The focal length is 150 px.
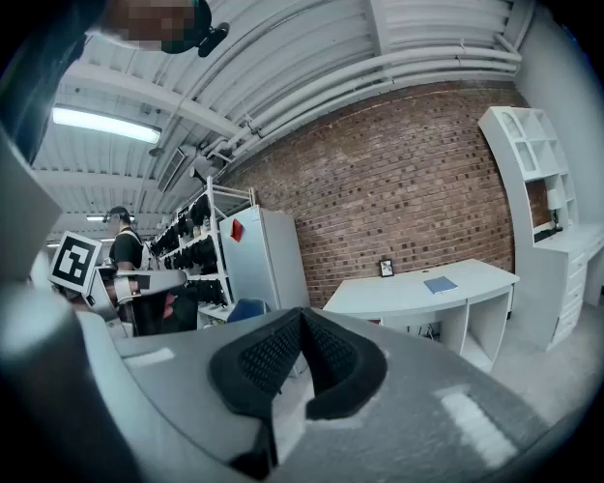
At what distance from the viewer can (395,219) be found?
1.10 m

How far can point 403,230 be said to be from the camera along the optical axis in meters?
1.08

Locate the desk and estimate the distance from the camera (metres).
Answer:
(417,291), 0.717 metres

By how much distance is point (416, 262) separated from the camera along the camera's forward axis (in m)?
1.05

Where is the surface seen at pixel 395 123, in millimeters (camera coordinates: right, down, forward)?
(873, -1095, 986)

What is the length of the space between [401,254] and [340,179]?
2.851ft

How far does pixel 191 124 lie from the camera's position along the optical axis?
4.052 ft

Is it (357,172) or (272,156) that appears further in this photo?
(272,156)

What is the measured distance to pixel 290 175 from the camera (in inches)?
60.06

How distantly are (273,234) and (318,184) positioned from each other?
0.70 m

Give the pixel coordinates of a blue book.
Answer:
(441, 284)

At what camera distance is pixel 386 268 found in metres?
1.14

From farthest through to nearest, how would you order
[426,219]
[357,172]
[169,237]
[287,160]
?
[169,237]
[287,160]
[357,172]
[426,219]

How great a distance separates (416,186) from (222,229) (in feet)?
5.56

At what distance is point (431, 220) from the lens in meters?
0.97

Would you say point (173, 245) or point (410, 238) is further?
point (173, 245)

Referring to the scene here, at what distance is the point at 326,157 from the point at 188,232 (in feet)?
5.91

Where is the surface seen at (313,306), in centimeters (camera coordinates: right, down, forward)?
(12.6, 71.3, 151.8)

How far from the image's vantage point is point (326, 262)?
1.42 m
